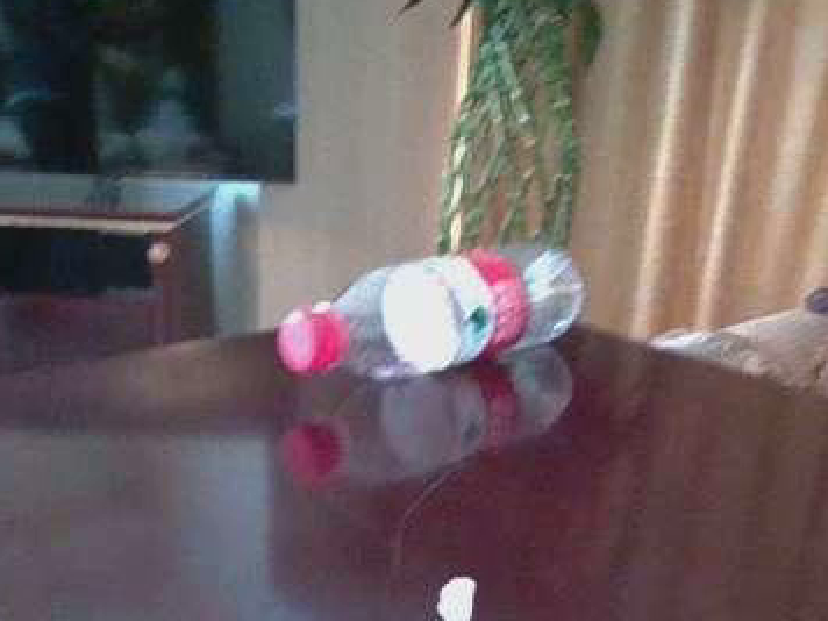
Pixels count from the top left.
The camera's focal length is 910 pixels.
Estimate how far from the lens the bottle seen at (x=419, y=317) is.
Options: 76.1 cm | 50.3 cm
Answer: 50.3 cm
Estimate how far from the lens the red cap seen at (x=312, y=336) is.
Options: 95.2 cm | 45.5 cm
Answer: 45.5 cm
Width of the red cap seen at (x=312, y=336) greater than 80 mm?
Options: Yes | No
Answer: No
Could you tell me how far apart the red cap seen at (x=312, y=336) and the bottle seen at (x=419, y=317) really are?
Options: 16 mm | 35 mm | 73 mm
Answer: 73 mm
